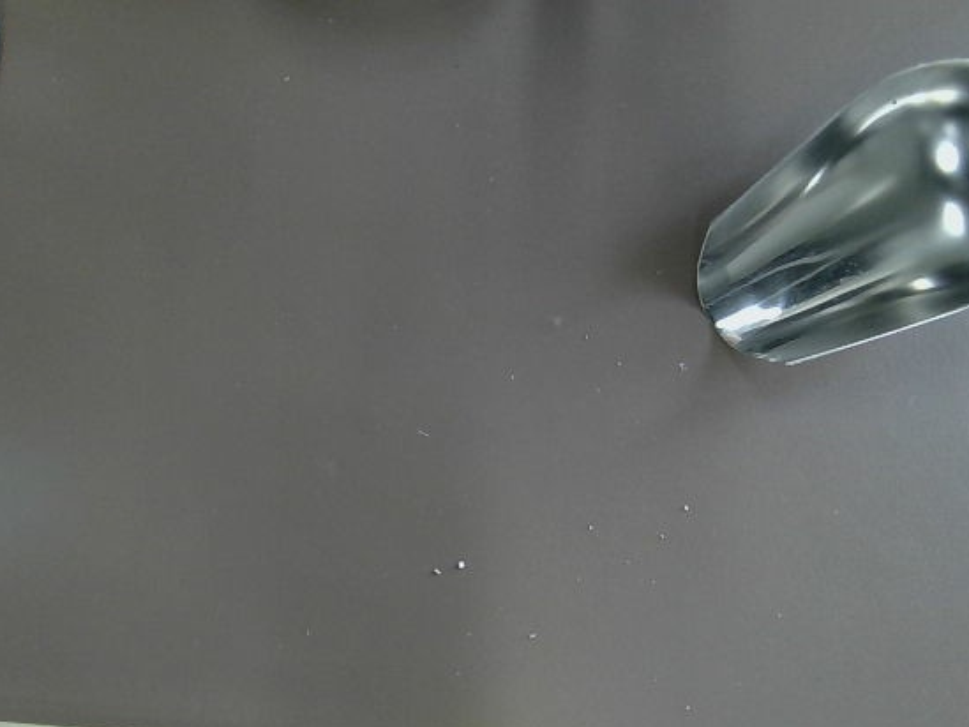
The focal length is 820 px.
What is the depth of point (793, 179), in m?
0.340
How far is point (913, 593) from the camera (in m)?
0.360
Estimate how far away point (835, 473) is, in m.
0.363
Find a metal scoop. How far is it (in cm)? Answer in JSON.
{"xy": [888, 214], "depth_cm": 32.9}
